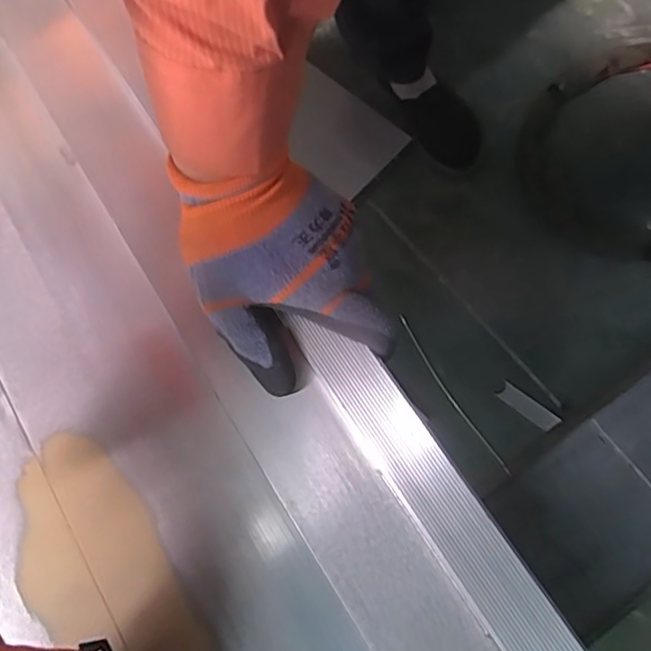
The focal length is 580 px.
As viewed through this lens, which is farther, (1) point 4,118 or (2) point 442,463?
(1) point 4,118

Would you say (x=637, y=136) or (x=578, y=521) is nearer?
(x=578, y=521)

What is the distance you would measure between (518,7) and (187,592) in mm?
1169

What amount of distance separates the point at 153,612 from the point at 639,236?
924 millimetres

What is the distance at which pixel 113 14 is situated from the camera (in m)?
0.41

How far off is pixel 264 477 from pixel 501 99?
90.2cm

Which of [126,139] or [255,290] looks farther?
[126,139]

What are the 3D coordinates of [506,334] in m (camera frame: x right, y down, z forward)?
(0.283, 0.013, 0.900)

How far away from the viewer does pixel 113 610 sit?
0.32 metres

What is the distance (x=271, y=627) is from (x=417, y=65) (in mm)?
844

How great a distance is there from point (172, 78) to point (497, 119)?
2.831ft

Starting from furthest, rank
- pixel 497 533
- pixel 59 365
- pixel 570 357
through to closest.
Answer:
1. pixel 570 357
2. pixel 59 365
3. pixel 497 533

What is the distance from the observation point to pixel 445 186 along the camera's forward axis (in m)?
0.97

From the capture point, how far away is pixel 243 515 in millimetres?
327

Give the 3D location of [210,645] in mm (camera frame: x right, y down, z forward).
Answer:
(-62, 172, 310)

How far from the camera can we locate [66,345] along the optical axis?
1.188 feet

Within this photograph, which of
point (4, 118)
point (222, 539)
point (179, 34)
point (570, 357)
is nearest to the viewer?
point (179, 34)

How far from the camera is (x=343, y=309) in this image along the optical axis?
0.31m

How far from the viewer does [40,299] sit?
1.222 ft

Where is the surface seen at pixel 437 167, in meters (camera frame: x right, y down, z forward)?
(0.190, -0.268, 0.980)

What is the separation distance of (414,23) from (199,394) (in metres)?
0.78

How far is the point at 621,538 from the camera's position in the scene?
350mm

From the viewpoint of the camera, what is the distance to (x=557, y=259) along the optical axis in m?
0.91
